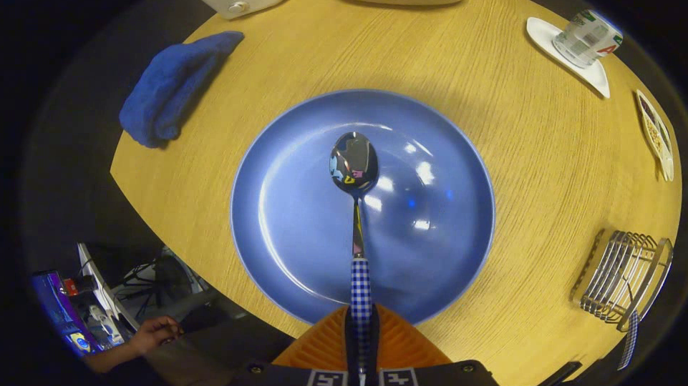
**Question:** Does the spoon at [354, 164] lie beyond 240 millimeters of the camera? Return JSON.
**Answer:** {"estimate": false}

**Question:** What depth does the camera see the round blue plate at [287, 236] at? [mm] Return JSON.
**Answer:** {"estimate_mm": 186}

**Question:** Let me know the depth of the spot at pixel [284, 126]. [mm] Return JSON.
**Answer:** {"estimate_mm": 177}

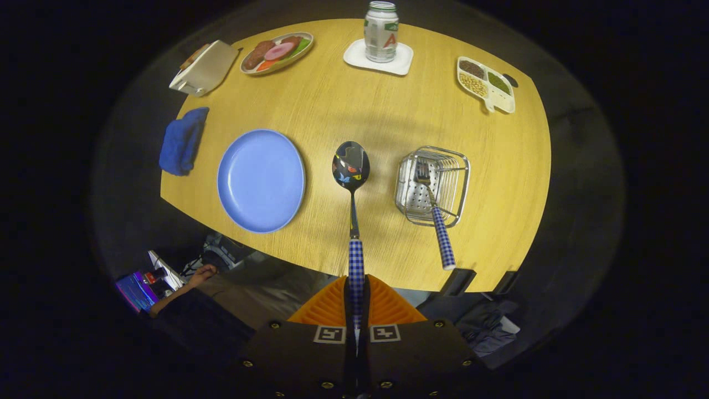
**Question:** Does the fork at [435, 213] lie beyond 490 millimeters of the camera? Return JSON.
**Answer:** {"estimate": false}

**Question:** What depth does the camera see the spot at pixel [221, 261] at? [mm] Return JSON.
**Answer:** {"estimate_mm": 868}

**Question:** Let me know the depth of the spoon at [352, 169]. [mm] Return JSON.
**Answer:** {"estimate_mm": 167}

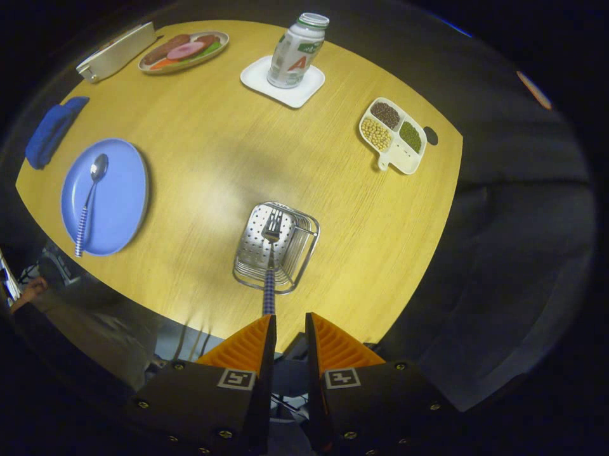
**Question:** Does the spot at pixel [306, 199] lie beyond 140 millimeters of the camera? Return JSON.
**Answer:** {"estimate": true}

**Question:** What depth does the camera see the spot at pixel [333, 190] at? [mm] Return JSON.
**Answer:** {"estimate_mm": 330}

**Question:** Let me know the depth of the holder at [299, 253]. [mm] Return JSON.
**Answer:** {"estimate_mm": 319}

